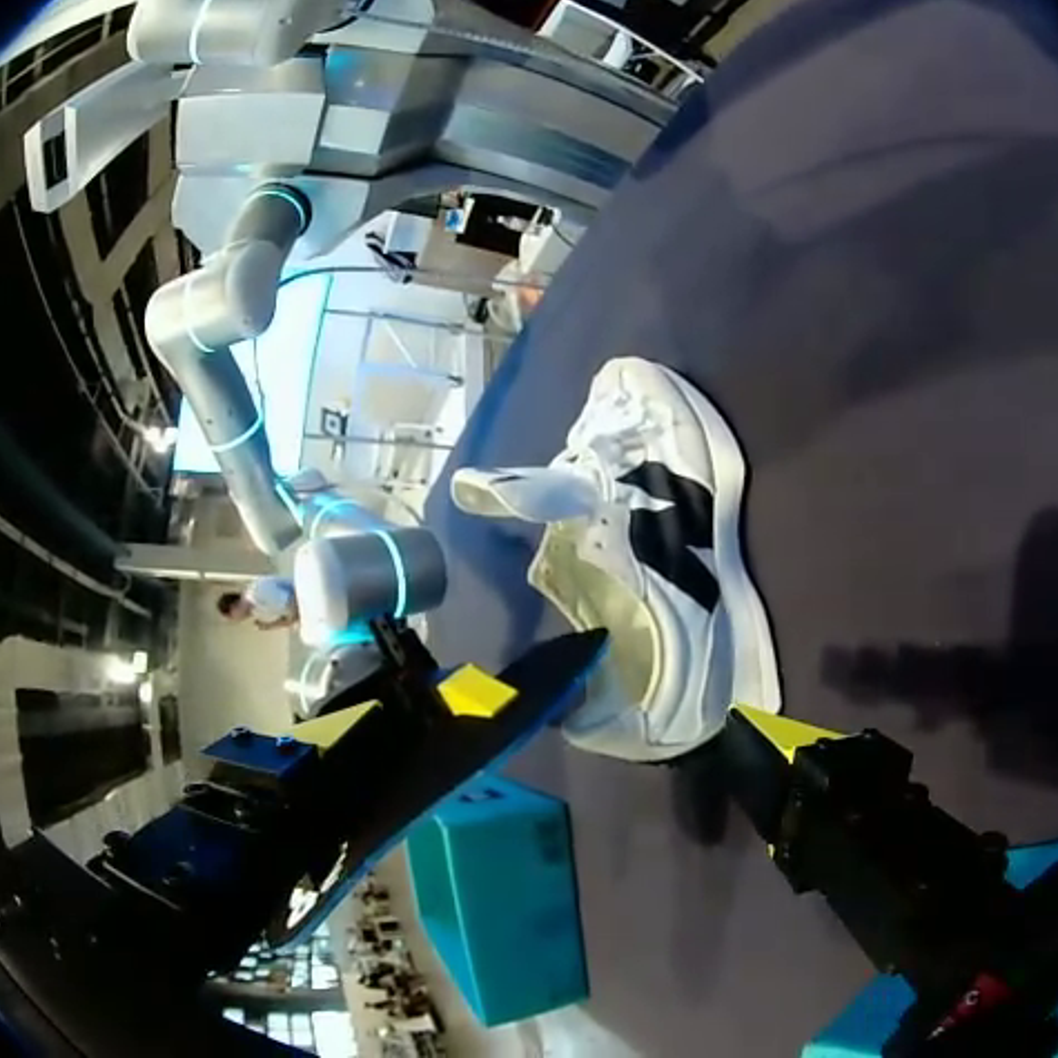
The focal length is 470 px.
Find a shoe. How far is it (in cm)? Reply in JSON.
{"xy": [638, 500], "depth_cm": 27.2}
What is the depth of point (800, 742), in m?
0.081
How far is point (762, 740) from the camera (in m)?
0.089
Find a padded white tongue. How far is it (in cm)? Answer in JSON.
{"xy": [540, 495], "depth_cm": 24.3}
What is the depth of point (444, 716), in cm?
24.5
